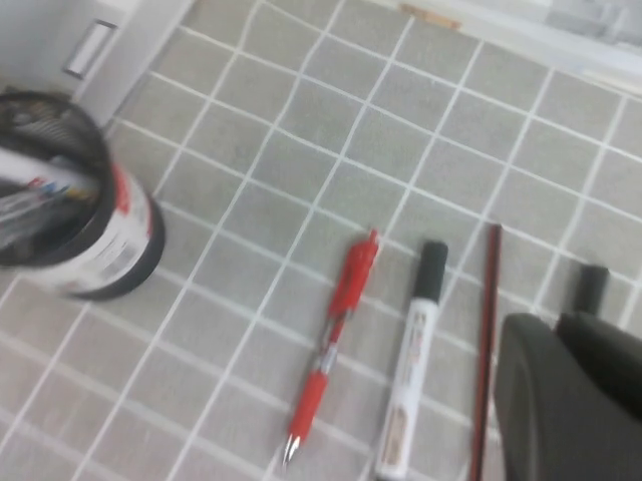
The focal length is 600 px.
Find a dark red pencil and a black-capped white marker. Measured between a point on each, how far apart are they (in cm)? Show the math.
Dark red pencil: pixel (487, 352), depth ≈ 35.1 cm
Black-capped white marker: pixel (411, 370), depth ≈ 33.9 cm
Offset across the image ≈ 4.6 cm
Depth offset = 35.1 - 33.9 = 1.2 cm
Distance = sqrt(offset across the image^2 + depth offset^2) = sqrt(4.6^2 + 1.2^2) = 4.8 cm
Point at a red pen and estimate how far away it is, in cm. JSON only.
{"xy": [332, 346], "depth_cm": 35.1}
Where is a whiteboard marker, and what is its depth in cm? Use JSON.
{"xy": [592, 287], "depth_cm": 34.6}
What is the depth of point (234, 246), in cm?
37.9
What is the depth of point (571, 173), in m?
0.377
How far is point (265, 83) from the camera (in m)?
0.407
